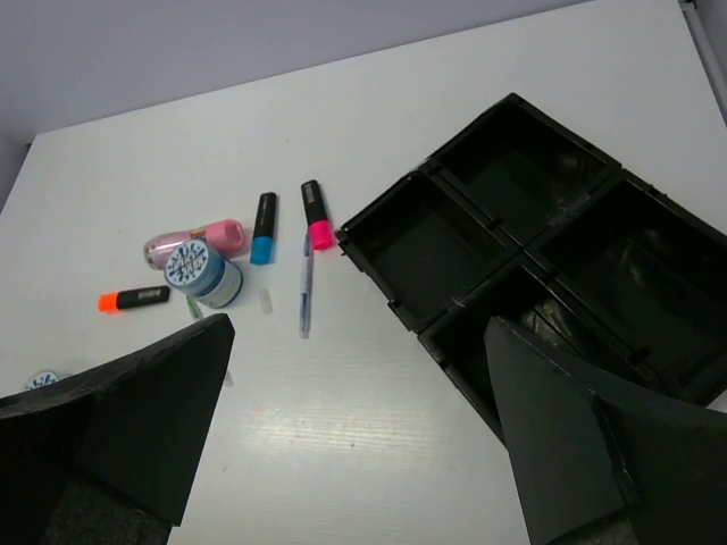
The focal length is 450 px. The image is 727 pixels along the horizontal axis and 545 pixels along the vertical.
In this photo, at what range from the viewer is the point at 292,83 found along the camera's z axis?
2.291 feet

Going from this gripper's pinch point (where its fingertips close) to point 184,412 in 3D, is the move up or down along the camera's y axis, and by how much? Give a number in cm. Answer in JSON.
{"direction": "down", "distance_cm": 1.8}

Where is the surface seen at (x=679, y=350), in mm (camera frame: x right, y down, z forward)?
(269, 71, 388)

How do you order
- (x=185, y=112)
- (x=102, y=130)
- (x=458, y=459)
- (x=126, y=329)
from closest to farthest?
(x=458, y=459), (x=126, y=329), (x=185, y=112), (x=102, y=130)

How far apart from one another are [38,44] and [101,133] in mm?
157

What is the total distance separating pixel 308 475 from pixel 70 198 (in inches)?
24.82

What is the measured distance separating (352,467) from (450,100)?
0.461 m

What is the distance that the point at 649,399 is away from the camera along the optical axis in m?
0.080

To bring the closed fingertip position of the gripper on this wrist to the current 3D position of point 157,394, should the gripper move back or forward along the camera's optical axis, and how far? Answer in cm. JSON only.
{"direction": "back", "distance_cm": 4.8}

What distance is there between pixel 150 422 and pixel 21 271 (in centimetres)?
79.6

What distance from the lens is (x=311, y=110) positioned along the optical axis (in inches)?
25.92

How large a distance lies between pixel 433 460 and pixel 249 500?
19.5 centimetres

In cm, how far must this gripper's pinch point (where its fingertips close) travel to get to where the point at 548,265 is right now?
27.7

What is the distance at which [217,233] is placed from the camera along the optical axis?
1.844 ft

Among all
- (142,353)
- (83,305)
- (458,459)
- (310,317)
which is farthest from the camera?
(83,305)

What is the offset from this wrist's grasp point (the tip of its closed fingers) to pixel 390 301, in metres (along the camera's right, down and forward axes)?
(0.021, 0.011, 0.264)

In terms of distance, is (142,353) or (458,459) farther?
(458,459)

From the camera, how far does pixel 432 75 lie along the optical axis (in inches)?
24.27

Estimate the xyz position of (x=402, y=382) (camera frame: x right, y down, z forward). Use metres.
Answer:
(0.030, 0.115, 0.455)

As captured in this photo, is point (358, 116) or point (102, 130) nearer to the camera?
point (358, 116)

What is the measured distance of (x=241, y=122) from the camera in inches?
27.40

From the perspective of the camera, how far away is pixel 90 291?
642mm

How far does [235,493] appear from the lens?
1.507ft

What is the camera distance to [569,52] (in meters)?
0.561

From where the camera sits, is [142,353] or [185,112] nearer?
[142,353]

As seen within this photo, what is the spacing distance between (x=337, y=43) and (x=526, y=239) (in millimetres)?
454

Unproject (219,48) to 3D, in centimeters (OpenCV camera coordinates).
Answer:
(-23.5, -33.8, 67.6)
